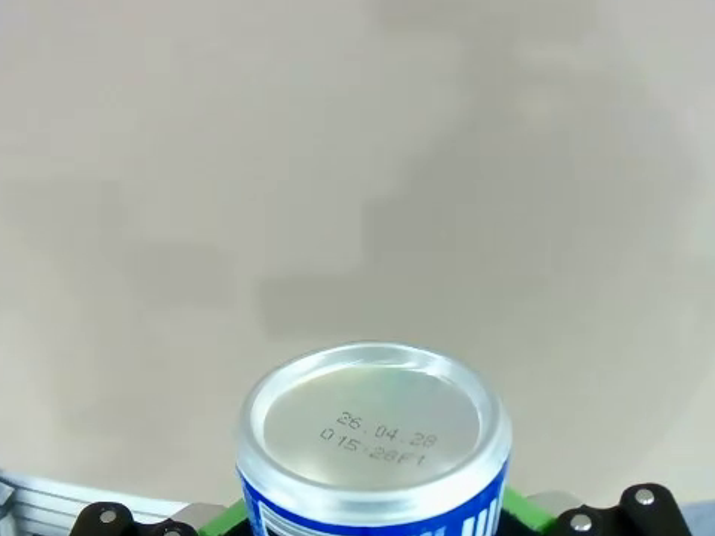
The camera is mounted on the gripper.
**Question:** need distance the blue can at pixel [377, 508] to the point at [158, 444]
**Answer:** ~19.9 cm

**Question:** Let me know the depth of the point at [158, 444].
**Answer:** ~24.5 cm

**Question:** Relative to the camera, is the blue can at pixel [377, 508] farther off than the point at [447, 82]?
**Answer:** no

